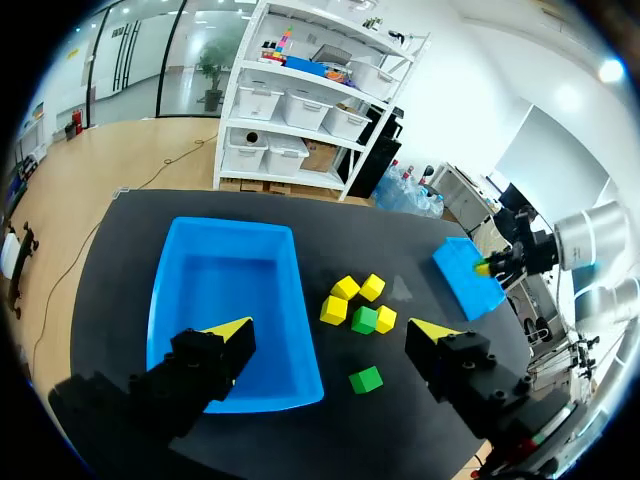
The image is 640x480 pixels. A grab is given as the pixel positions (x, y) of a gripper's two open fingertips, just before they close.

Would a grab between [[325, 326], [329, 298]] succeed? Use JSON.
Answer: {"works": true}

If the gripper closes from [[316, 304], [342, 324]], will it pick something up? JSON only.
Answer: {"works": true}

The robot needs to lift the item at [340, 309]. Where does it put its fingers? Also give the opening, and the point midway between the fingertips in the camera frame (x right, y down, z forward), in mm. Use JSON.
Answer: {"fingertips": [[314, 308], [346, 316]], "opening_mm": 52, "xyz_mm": [2, 103, 305]}

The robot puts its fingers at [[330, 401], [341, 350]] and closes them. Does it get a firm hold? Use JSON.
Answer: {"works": false, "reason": "misses"}

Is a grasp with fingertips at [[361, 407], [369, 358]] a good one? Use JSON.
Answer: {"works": true}

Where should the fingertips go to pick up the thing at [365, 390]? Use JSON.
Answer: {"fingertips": [[356, 365], [368, 397]]}

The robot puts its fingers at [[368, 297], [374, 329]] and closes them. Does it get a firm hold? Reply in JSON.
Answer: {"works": false, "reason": "blocked"}

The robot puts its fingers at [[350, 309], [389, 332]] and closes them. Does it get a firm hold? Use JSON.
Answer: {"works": true}

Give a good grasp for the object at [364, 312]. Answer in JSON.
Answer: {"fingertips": [[368, 306], [374, 339]]}

